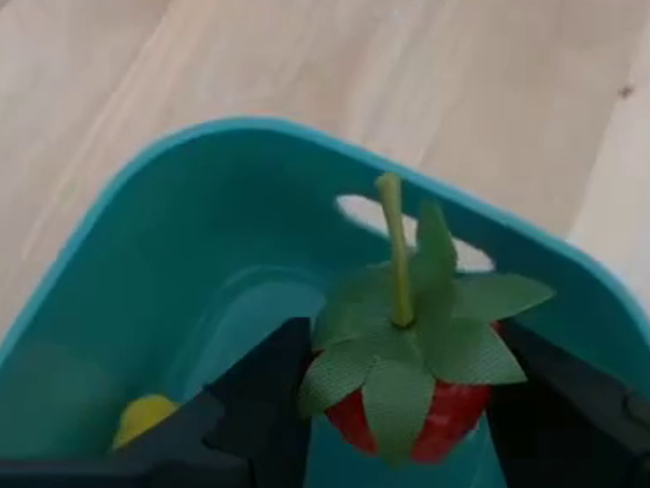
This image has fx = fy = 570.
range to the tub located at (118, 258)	108 millimeters.
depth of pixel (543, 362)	81 millimeters.
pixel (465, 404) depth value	87 millimeters.
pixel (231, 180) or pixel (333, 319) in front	Pixel (333, 319).
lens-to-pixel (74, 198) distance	164 millimeters.
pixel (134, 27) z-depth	180 millimeters.
